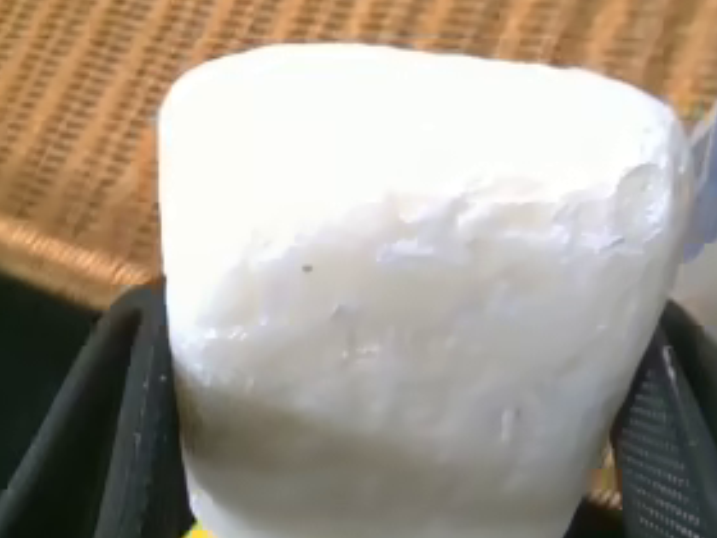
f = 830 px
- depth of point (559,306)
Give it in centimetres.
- 10.2 centimetres
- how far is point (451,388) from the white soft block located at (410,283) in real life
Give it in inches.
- 0.7 inches
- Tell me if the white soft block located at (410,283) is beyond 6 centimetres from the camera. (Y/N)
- Y
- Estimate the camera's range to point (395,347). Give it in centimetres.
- 10.4 centimetres
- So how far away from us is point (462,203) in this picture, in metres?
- 0.095 metres
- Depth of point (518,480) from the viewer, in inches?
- 4.6 inches
